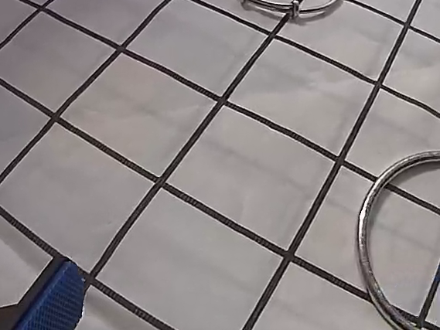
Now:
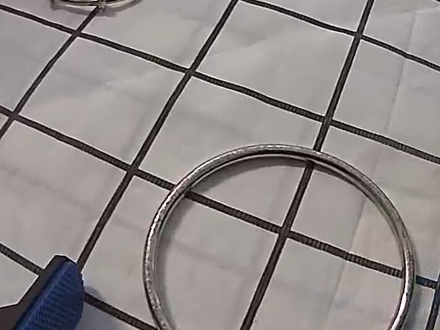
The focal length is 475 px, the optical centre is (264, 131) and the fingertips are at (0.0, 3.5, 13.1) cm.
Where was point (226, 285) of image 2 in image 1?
[419, 260]
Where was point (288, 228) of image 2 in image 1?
out of view
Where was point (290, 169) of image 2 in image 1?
out of view
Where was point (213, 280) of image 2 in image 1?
[409, 255]
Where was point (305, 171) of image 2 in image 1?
out of view
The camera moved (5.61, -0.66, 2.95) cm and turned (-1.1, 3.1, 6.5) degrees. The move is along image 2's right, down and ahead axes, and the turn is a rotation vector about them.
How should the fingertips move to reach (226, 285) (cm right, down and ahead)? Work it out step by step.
Match in image 1: (419, 260)
Lens distortion: too large to triangulate
Estimated depth ~ 11.8 cm
Right of the camera ~ -1.0 cm
Down from the camera ~ 4.0 cm
Offset = (right, down, depth) - fingertips = (-1.0, 4.0, 11.8) - (0.0, 3.5, 13.1) = (-1.0, 0.5, -1.3) cm
If I closed now, would that point be between the fingertips? yes
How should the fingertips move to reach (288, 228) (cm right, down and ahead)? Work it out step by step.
Match in image 1: out of view, so can't triangulate
Estimated depth ~ 12.8 cm
Right of the camera = (x - centre x) * depth / focal length = (288 - 264) * 12.8 / 475 = 0.6 cm
Down from the camera = (y - centre y) * depth / focal length = (228 - 131) * 12.8 / 475 = 2.6 cm
Offset = (right, down, depth) - fingertips = (0.6, 2.6, 12.8) - (0.0, 3.5, 13.1) = (0.6, -0.9, -0.3) cm
If I closed now, would that point be between the fingertips? yes
